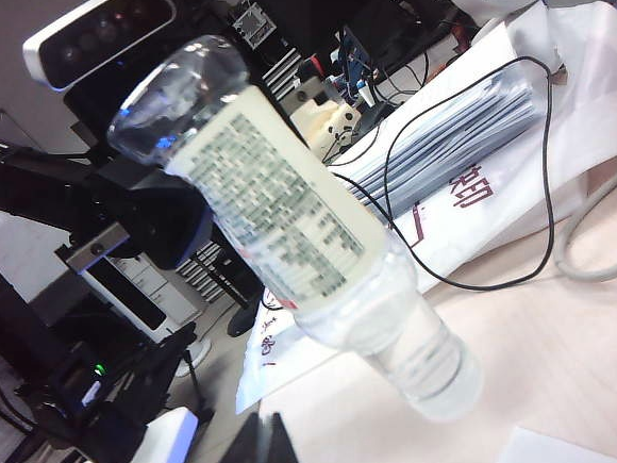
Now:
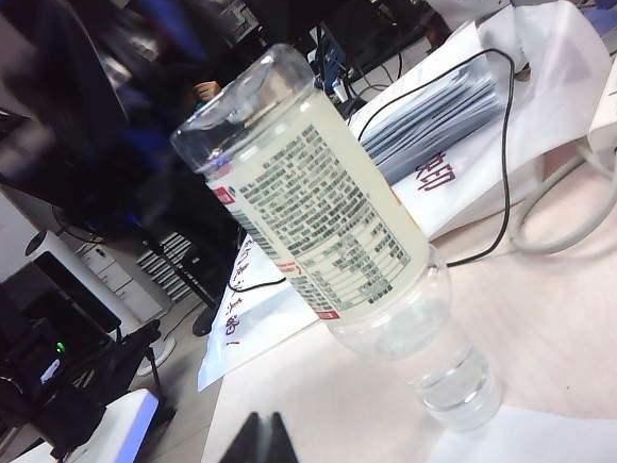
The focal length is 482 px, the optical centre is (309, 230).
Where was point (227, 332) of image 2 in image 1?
[263, 352]
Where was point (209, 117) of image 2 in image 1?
moved
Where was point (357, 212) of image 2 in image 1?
moved
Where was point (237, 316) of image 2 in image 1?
[272, 336]
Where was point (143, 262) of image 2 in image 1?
[177, 267]
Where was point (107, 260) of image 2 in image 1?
[143, 264]
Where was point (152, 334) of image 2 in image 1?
[189, 336]
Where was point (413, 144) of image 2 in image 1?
[446, 156]
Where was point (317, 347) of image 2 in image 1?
[355, 373]
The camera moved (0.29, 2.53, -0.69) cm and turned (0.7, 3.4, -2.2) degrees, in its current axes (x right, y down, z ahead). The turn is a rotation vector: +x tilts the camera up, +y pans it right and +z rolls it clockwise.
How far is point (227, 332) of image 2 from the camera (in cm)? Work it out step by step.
Same point in image 1: (263, 352)
Lens distortion: small
With the camera's turn undone = (263, 352) rotated by (-0.7, -3.4, 2.2) degrees = (229, 357)
Parallax in y = 357 - 332 = 25 px
Pixels from centre = 357 - 230 = 127 px
Depth = (focal length · move down - pixels from centre · move ahead) / parallax = (482 · 2.53 - 127 · (-0.69)) / 25 = (1219.46 - (-87.63)) / 25 = 1307.09 / 25 = 52.3 cm
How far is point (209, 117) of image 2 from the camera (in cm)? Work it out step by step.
Same point in image 1: it moved, so can't triangulate
Depth by eye ≈ 16.2 cm
